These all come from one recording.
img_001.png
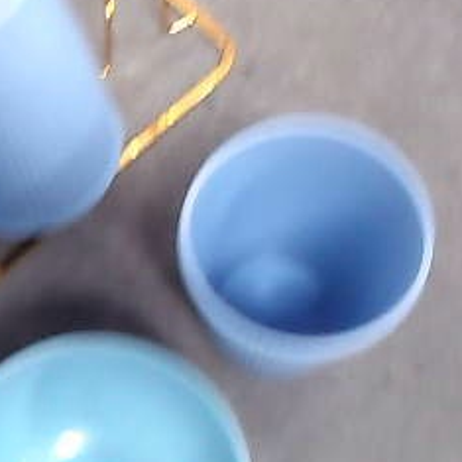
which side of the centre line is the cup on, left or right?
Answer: right
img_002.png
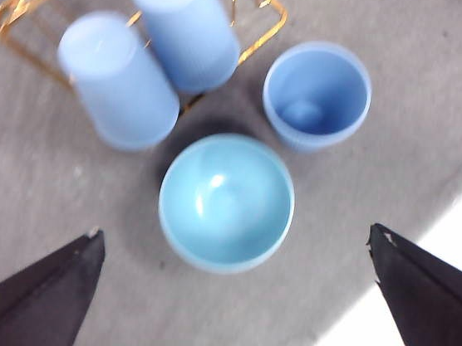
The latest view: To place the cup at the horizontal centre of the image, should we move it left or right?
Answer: left
